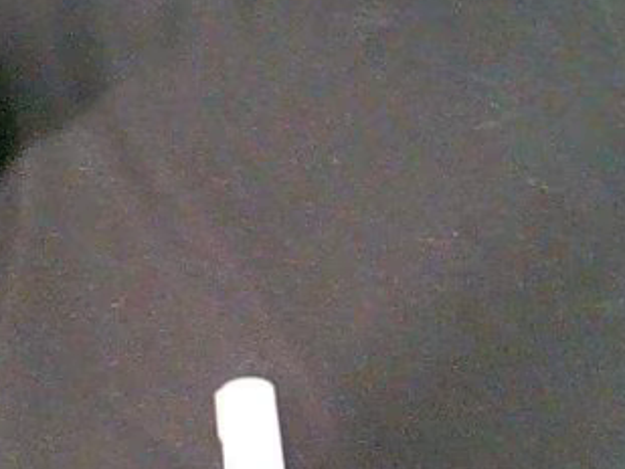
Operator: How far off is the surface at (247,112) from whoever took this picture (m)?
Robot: 0.273 m.
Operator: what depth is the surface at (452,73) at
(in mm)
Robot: 303 mm.
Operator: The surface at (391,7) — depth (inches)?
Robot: 12.7 in.
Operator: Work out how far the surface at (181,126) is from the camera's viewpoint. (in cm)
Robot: 26.4 cm.
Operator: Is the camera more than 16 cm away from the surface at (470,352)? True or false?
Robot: True.
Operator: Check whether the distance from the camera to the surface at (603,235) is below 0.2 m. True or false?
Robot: False.
